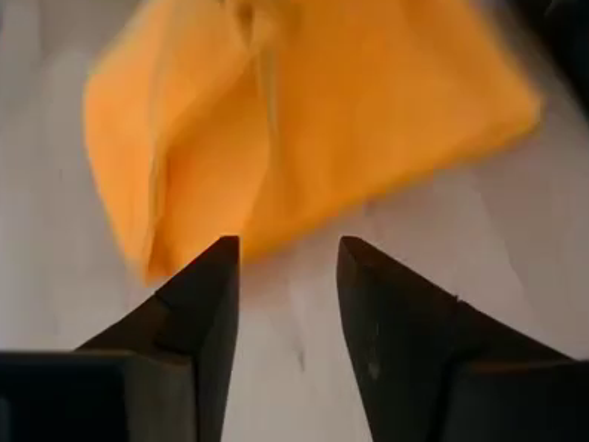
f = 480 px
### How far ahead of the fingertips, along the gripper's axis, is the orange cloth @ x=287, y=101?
150 millimeters or so.

